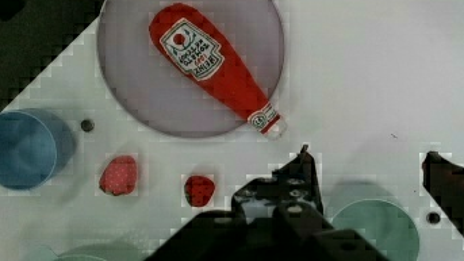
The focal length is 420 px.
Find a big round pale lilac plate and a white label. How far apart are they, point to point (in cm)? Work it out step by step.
Big round pale lilac plate: pixel (133, 92), depth ≈ 54.9 cm
White label: pixel (207, 69), depth ≈ 51.4 cm
Gap across the image ≈ 10.8 cm
Depth gap = 54.9 - 51.4 = 3.5 cm
Straight-line distance = √(gap across the image² + depth gap²) = √(10.8² + 3.5²) = 11.4 cm
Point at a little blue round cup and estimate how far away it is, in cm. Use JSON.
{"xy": [23, 146], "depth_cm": 53.8}
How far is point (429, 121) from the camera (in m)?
0.576
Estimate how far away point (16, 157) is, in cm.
53.5
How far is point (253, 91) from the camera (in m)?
0.527
